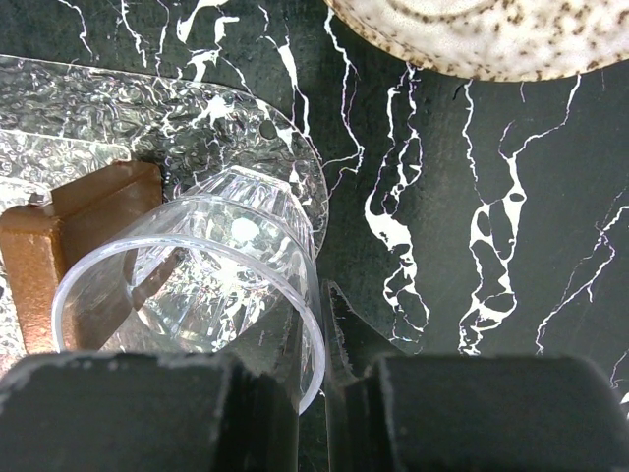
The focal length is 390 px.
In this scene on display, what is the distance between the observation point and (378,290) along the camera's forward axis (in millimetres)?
216

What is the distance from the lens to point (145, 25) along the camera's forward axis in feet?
0.54

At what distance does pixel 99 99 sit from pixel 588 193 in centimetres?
23.9

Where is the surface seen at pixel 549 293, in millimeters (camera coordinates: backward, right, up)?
(-212, 128, -30)

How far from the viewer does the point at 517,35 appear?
15.5 centimetres

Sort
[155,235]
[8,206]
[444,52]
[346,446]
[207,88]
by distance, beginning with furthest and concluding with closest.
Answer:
1. [8,206]
2. [207,88]
3. [444,52]
4. [155,235]
5. [346,446]

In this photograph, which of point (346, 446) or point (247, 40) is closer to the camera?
point (346, 446)

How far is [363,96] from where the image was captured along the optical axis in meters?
0.17

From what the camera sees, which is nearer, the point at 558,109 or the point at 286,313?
the point at 286,313

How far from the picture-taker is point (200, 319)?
0.16 m

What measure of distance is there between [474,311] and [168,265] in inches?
6.51

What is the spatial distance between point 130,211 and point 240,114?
66 millimetres

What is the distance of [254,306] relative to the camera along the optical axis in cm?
16.6

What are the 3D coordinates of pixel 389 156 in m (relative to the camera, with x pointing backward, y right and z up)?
(-0.185, 0.034, 0.040)

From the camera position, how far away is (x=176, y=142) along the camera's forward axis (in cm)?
18.5

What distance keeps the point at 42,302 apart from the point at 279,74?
129mm

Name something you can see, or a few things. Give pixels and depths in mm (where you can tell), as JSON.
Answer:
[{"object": "speckled dish", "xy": [472, 30], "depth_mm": 156}, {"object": "tray", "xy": [148, 118], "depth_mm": 181}, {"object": "rack", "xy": [70, 236], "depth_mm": 124}, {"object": "clear cup", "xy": [197, 295]}]

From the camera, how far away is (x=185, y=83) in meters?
0.17
